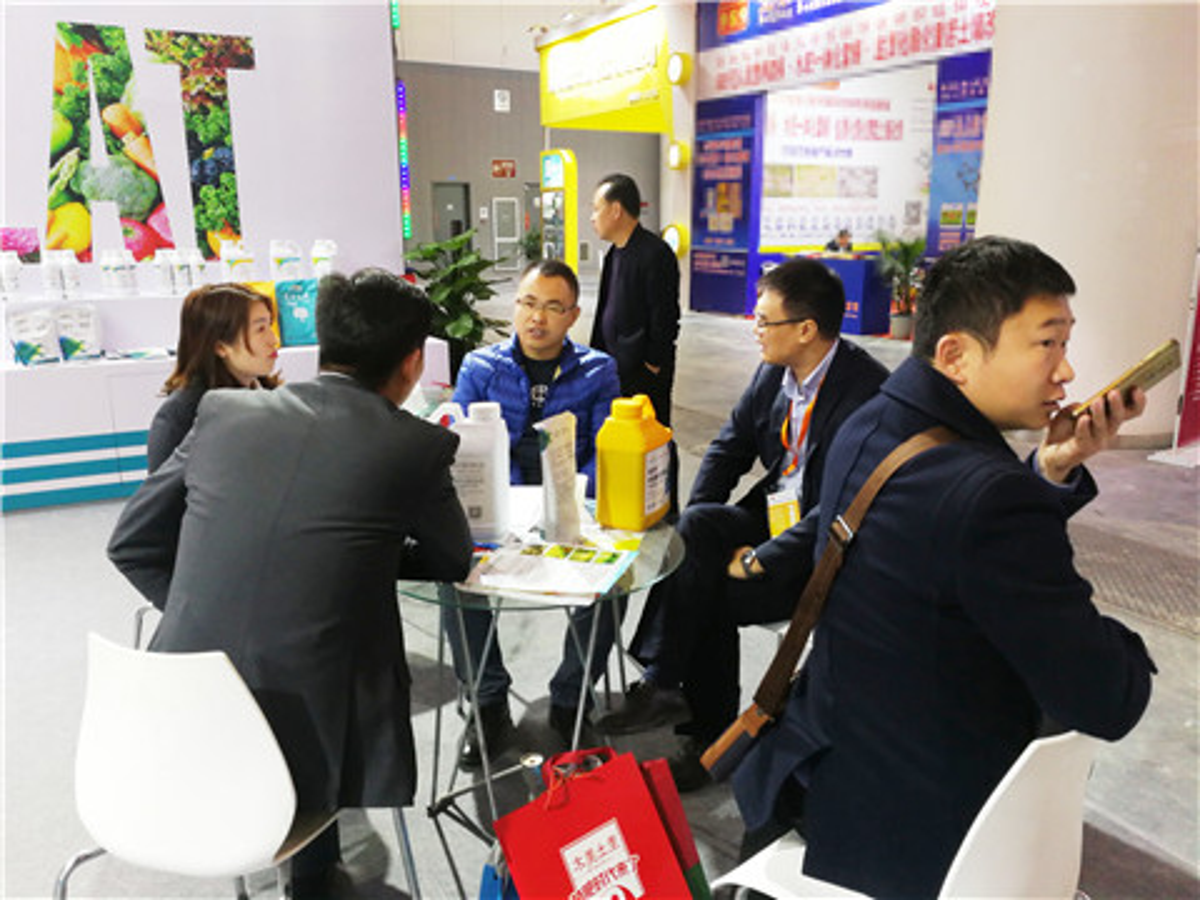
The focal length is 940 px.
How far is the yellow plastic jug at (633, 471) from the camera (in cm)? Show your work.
Edge pixels: (636, 395), (636, 532)
Actual size ~ 35.6 cm
Size in pixels = 532 - 395 = 137 px
Distance = focal length * actual size / size in pixels = 940 * 35.6 / 137 = 244.3 cm
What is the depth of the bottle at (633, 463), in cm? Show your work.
Edge pixels: (634, 396), (633, 532)
Actual size ~ 32.7 cm
Size in pixels = sqrt((634 - 633)**2 + (532 - 396)**2) = 136 px
Distance = focal length * actual size / size in pixels = 940 * 32.7 / 136 = 226.0 cm
